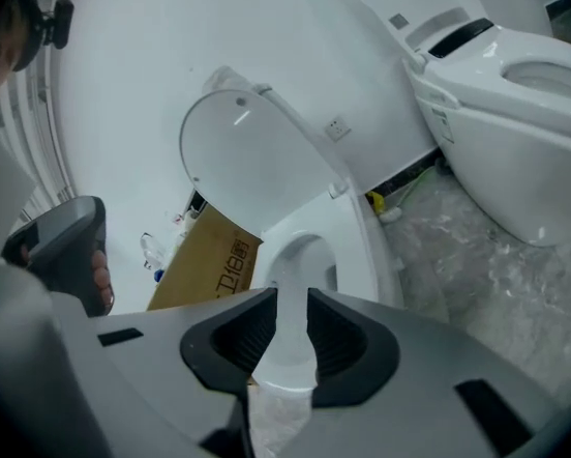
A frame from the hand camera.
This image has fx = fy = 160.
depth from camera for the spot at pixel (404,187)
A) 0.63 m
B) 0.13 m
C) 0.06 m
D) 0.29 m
A
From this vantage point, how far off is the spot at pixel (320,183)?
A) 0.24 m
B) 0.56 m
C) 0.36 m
C
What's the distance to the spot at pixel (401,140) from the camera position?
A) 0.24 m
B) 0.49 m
B
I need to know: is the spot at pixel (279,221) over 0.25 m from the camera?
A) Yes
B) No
A
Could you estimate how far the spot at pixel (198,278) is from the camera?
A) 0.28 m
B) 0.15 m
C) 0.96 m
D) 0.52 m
D
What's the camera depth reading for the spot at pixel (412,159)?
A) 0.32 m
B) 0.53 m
B
